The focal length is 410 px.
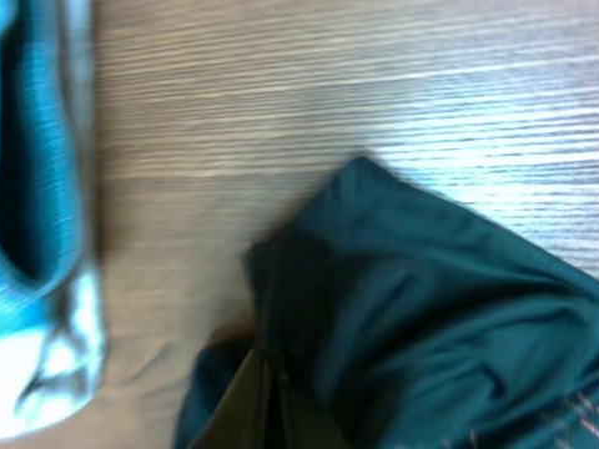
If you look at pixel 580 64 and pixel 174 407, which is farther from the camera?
pixel 174 407

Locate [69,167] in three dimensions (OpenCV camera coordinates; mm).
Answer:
(-99, -24, 168)

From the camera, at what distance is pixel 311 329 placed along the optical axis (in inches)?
8.06

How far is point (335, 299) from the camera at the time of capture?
0.202m

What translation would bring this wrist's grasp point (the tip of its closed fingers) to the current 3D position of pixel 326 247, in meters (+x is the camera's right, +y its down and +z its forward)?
(0.020, -0.022, 0.109)

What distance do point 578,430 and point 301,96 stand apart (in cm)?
20.0

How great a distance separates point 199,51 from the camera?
20.9cm

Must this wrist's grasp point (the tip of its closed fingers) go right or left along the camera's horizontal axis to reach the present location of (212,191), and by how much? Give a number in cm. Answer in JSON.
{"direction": "left", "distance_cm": 3.9}

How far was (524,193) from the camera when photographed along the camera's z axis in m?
0.189

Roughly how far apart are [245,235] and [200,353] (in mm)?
68

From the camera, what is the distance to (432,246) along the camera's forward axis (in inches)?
7.71

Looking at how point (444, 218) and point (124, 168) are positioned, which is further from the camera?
point (124, 168)

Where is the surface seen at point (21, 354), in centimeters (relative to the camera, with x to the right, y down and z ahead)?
(-12.9, 6.1, 18.0)

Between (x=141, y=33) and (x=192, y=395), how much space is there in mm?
197

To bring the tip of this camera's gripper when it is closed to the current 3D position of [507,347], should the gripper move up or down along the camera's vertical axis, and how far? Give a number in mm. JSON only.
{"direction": "down", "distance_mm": 23}

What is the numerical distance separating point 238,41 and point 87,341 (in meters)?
0.176

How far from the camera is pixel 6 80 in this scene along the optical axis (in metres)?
0.155

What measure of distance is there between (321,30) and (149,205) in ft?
0.414

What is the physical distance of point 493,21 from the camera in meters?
0.189

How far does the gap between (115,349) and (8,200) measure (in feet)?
0.355

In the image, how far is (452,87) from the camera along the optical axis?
0.631 ft

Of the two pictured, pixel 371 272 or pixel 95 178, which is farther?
pixel 95 178

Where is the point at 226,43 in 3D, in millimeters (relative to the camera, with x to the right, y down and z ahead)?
(-38, -94, 207)

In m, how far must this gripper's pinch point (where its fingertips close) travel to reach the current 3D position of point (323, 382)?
0.120

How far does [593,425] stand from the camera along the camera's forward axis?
0.186 metres
